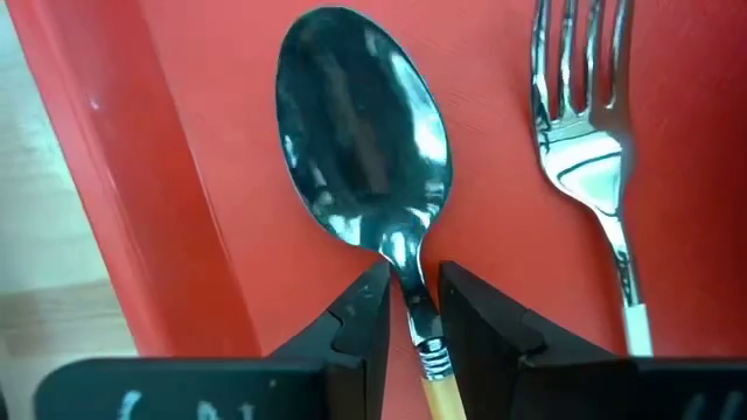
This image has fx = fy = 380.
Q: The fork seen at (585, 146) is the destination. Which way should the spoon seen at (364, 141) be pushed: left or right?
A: right
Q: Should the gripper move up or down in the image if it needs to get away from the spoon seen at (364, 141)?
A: down
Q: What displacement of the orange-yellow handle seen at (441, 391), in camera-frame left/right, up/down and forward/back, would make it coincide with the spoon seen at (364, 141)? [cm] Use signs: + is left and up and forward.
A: 2.1, 6.7, -0.8
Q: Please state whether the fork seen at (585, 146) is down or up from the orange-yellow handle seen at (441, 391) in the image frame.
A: up
